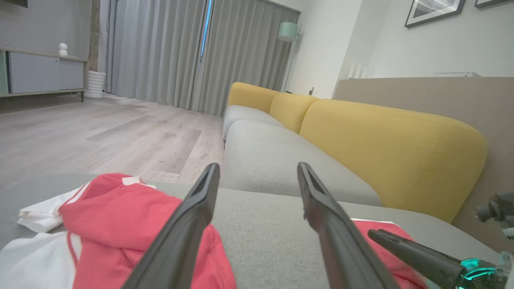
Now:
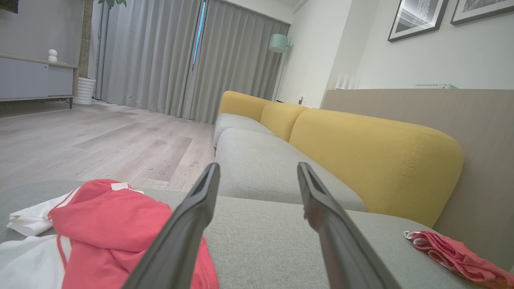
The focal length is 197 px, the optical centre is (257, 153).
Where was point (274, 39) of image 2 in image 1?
[284, 28]
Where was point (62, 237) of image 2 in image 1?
[72, 234]
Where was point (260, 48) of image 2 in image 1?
[268, 37]
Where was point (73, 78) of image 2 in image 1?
[84, 71]
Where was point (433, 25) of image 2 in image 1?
[454, 9]
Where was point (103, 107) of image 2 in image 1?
[114, 100]
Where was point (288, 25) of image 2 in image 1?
[298, 13]
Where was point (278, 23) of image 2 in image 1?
[288, 10]
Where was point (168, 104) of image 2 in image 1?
[177, 96]
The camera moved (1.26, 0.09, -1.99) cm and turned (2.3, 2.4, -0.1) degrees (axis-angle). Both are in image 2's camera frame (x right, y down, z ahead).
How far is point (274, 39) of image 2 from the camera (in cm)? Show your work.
Same point in image 1: (284, 28)
Lens distortion: small
Corrected for the turn = (284, 28) rotated by (-2.3, -2.4, 0.1) degrees = (275, 39)
Shift in x = 275 − 274 = 1 px, too small to triangulate
Depth by eye ≈ 298.2 cm
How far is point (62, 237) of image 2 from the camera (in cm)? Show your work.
Same point in image 1: (72, 234)
Lens distortion: too large to triangulate
Depth by eye ≈ 20.6 cm
